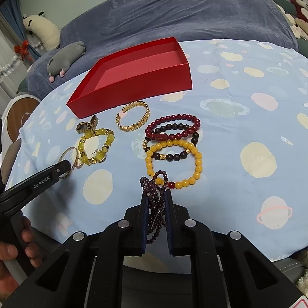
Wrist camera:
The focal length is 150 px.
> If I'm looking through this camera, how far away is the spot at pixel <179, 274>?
around 103 millimeters
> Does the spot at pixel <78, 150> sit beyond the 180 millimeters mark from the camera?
yes
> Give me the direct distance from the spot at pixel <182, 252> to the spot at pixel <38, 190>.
around 144 millimeters
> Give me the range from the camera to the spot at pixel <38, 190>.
around 113 millimeters
